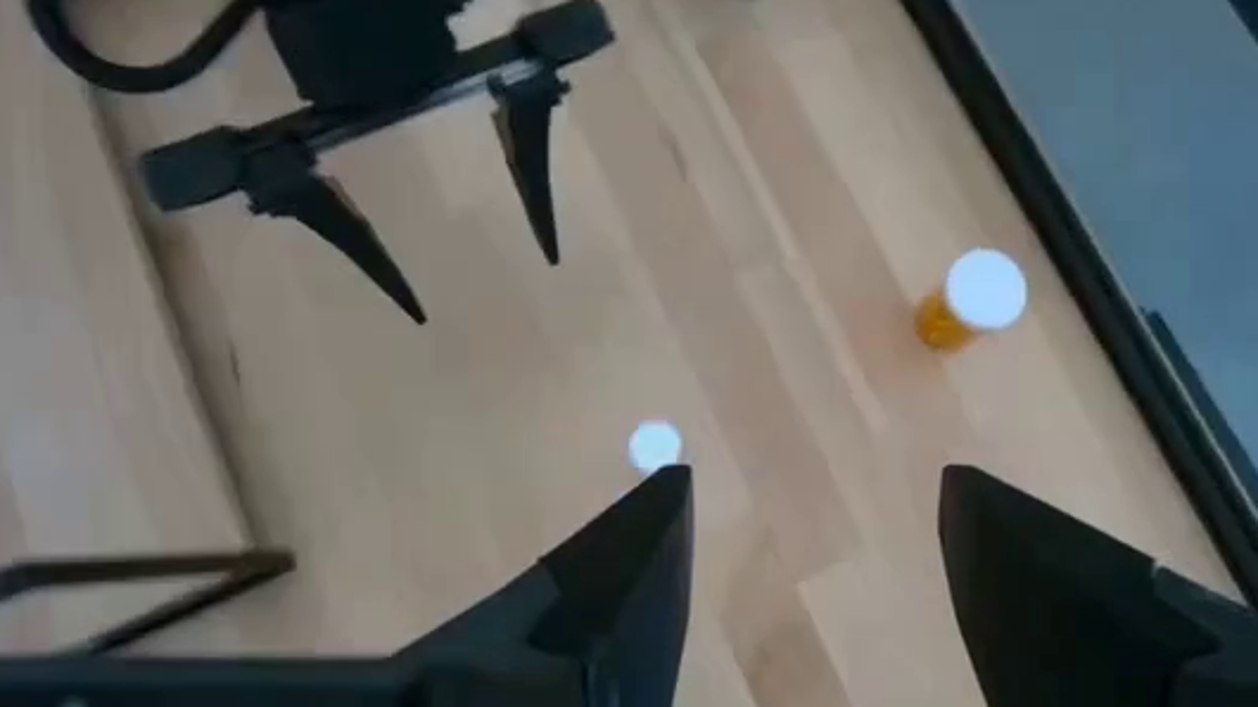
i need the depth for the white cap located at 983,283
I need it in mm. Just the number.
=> 420
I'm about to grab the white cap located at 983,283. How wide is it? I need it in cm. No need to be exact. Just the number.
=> 5
